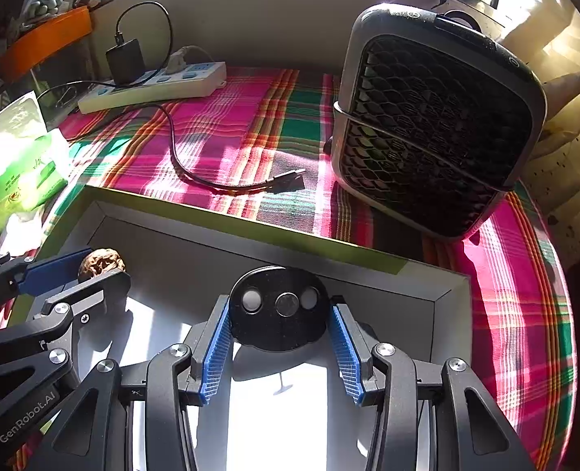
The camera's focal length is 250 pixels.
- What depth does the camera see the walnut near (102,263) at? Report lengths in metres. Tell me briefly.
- The distance between the lens and the walnut near (102,263) is 0.109 metres.
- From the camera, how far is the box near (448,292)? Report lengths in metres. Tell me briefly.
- The box near (448,292) has a depth from the camera of 0.114 metres.
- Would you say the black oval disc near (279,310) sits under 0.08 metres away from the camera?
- No.
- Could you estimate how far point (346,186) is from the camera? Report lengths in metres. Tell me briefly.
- Point (346,186) is at a depth of 0.160 metres.
